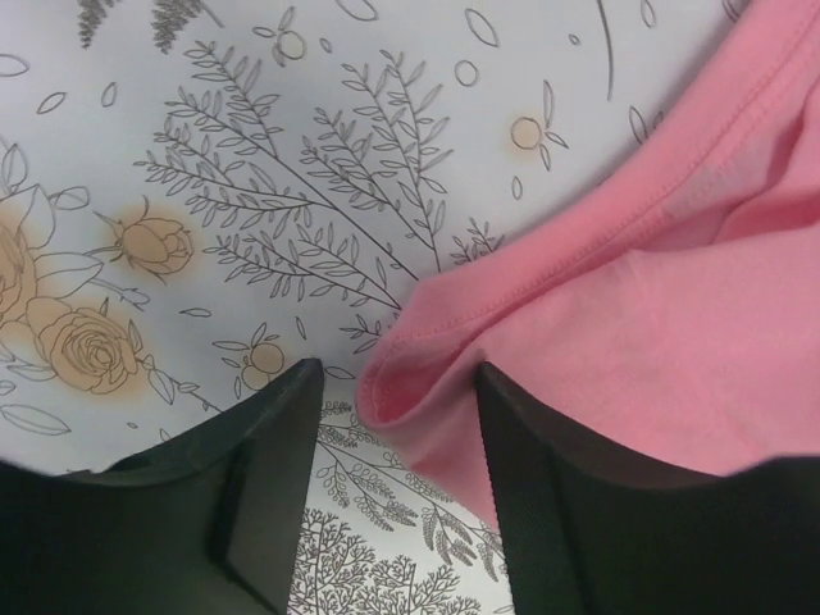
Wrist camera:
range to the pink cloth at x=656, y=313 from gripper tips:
7.7 cm.
